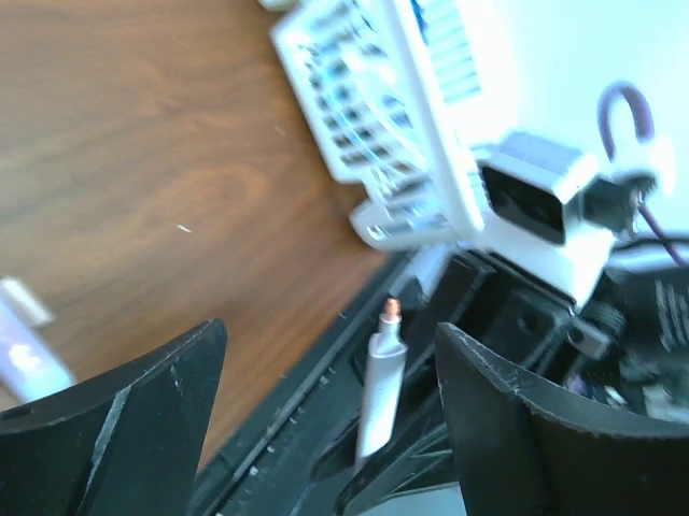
The depth of the spot at pixel (313, 304) is forty-four centimetres.
The camera sees the spot at pixel (476, 441) at a depth of ten centimetres.
Relative to the camera, the spot at pixel (83, 297) sits at a depth of twenty-six centimetres.
Between the spot at pixel (60, 452) and the spot at pixel (197, 216), the one closer to the camera is the spot at pixel (60, 452).
From the lens, the spot at pixel (376, 224) is about forty-eight centimetres away.
